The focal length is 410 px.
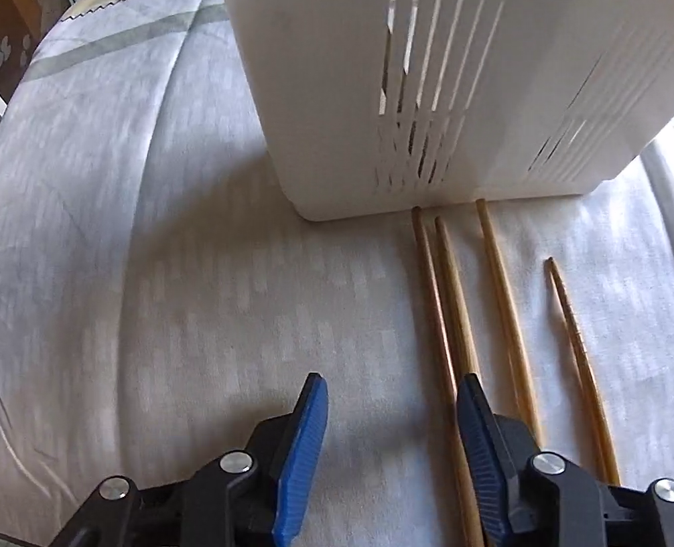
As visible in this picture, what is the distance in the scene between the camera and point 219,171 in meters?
0.165

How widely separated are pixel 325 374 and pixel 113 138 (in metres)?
0.155

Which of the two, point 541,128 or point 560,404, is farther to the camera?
point 560,404

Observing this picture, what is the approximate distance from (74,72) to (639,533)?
32.9 centimetres

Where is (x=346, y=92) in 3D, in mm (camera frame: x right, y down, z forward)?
(1, -42, 89)

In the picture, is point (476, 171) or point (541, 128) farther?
point (476, 171)

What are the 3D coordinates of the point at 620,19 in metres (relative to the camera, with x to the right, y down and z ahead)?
(0.059, -0.057, 0.062)

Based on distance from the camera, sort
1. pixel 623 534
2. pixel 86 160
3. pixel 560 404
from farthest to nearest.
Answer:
pixel 86 160
pixel 560 404
pixel 623 534

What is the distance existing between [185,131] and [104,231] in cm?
5.8

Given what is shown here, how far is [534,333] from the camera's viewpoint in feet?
0.444

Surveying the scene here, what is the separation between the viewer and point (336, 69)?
0.266ft

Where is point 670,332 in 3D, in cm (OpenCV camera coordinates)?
(13.9, 2.4, 13.1)

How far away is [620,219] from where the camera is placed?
149mm

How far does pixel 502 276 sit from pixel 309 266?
0.069m

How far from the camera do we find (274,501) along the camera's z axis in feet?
0.237

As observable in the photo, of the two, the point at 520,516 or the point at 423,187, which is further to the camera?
the point at 423,187

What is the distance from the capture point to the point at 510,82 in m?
0.086

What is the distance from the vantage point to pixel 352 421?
0.129 meters

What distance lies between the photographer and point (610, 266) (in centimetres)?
14.2

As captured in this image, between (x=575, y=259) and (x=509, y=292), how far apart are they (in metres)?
0.036

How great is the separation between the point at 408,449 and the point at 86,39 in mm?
315

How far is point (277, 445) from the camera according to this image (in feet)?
0.286

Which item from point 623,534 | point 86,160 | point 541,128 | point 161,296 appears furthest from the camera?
point 86,160
